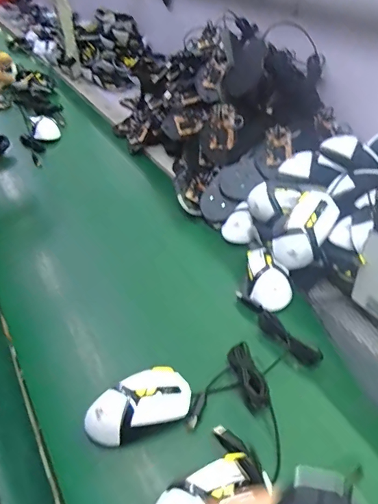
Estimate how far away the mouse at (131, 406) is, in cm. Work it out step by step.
Edges: (83, 427), (188, 383)
Real span ≈ 13.2 cm
Span in the image = √((188 - 83)² + (427 - 383)²) = 114 px
Focal length ≈ 420 px
Depth = focal length · real span / span in the image = 420 · 13.2 / 114 = 48.6 cm
